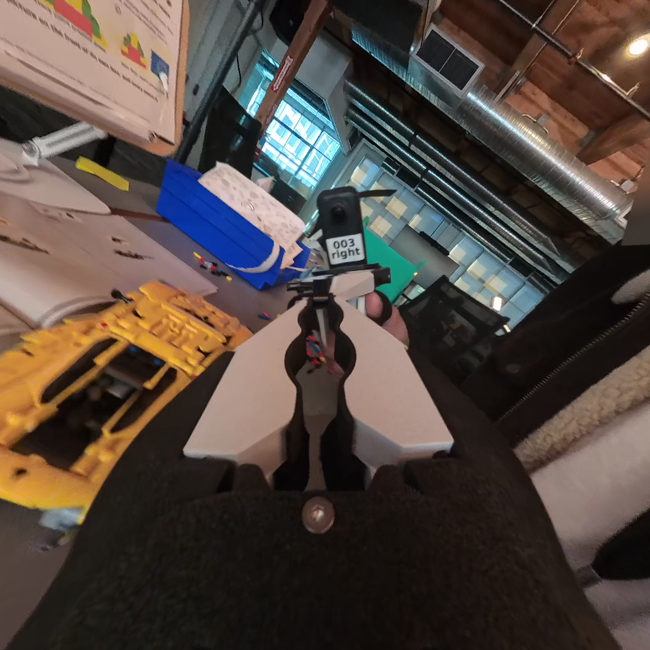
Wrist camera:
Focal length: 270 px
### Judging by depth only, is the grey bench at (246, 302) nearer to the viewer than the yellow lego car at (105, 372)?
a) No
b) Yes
a)

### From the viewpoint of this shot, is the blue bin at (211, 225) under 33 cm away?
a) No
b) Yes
a)

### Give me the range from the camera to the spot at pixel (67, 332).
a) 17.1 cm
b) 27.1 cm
a)

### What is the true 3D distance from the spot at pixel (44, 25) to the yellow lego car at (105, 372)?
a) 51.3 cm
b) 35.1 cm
b)

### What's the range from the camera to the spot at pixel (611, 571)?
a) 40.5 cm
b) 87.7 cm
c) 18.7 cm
c)

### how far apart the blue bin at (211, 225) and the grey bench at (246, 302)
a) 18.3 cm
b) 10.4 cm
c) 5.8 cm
a)

